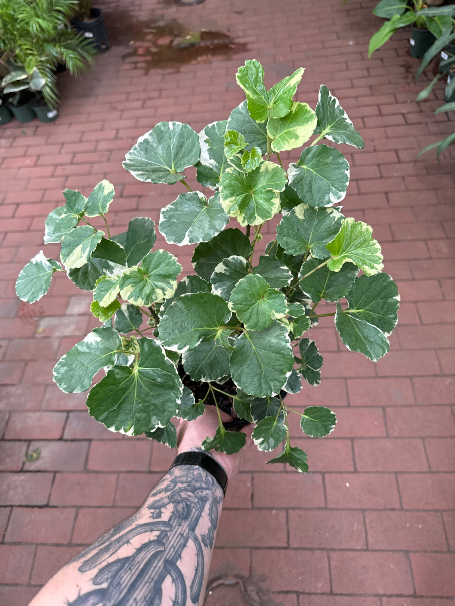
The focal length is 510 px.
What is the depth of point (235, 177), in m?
0.44
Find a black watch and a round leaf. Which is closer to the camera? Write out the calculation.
Black watch: pixel (204, 465), depth ~ 64.6 cm
Round leaf: pixel (138, 393), depth ~ 46.6 cm
Compare the depths: 46.6 < 64.6
Answer: round leaf
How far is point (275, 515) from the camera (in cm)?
89.4
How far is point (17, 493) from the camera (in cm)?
95.7
